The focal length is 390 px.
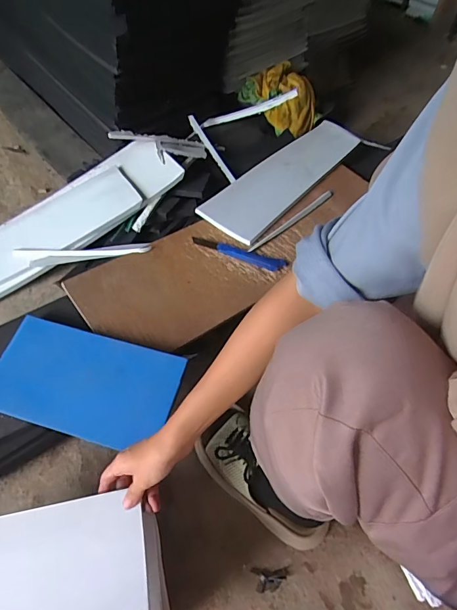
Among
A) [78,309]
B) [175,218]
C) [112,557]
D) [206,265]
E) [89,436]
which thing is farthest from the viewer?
[175,218]

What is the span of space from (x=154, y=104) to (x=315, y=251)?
0.73m

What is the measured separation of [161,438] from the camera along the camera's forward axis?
16.78 inches

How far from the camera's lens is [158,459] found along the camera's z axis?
0.42 metres

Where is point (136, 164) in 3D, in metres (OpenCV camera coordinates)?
(-0.198, -0.301, 0.839)

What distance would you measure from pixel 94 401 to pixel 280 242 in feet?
1.52

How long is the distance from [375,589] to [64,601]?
1.327 feet

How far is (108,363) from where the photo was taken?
1.978 feet

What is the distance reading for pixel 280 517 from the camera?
55.1 centimetres

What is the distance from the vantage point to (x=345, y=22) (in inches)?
48.78

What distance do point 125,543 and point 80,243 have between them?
0.56m

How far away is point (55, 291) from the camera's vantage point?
2.552ft

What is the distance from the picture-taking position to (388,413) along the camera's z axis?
0.23m

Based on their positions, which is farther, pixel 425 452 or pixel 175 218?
pixel 175 218

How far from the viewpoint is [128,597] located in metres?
0.41

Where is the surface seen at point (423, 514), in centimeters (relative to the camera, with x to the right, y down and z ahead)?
(13.3, 14.2, 26.6)

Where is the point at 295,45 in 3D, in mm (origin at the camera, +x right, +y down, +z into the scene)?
(193, -752, 1134)

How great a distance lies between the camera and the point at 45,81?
103.4cm

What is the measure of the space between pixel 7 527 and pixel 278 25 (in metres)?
1.22

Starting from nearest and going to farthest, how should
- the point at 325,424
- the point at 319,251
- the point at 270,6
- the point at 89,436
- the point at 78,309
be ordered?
the point at 325,424, the point at 319,251, the point at 89,436, the point at 78,309, the point at 270,6

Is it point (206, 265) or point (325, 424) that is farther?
point (206, 265)

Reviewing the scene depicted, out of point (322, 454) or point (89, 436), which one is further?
point (89, 436)

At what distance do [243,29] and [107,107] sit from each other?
40.4cm
